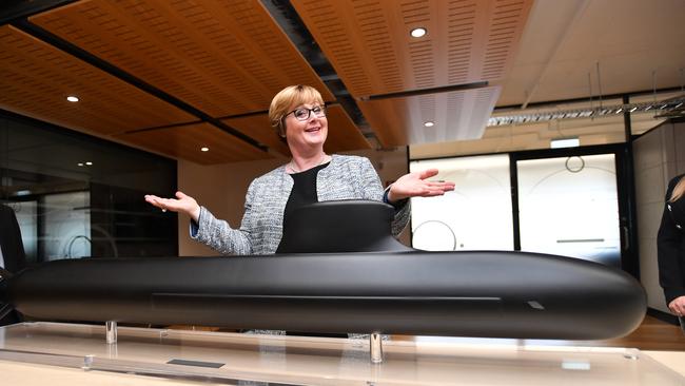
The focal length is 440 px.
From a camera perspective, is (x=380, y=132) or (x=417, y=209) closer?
(x=380, y=132)

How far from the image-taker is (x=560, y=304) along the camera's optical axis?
58 cm

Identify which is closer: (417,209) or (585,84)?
(585,84)

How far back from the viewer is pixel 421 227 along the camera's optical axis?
21.1 feet

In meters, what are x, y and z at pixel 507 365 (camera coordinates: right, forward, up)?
(0.25, 0.68, -0.27)

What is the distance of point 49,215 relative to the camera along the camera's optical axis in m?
3.99

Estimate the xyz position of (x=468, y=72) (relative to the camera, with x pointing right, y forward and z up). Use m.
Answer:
(0.87, 3.06, 0.83)

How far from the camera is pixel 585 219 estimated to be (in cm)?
593

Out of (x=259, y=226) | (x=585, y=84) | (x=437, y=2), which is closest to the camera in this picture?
(x=259, y=226)

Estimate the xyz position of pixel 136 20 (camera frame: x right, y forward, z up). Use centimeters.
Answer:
(-107, 229, 89)

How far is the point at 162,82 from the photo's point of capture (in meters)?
3.14

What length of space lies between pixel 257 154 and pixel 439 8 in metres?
3.93

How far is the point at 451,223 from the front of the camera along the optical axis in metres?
6.35

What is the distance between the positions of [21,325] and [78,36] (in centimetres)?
184

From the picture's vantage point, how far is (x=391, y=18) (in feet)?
7.57

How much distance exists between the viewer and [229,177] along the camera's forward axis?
6.74 m

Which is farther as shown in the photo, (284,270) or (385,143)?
(385,143)

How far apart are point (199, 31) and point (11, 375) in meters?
2.09

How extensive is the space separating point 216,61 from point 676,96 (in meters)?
5.29

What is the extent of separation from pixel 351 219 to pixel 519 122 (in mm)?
5626

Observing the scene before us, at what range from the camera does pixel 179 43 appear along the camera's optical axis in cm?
256

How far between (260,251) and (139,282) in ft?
1.46

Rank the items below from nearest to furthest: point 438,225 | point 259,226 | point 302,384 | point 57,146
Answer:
point 302,384
point 259,226
point 57,146
point 438,225
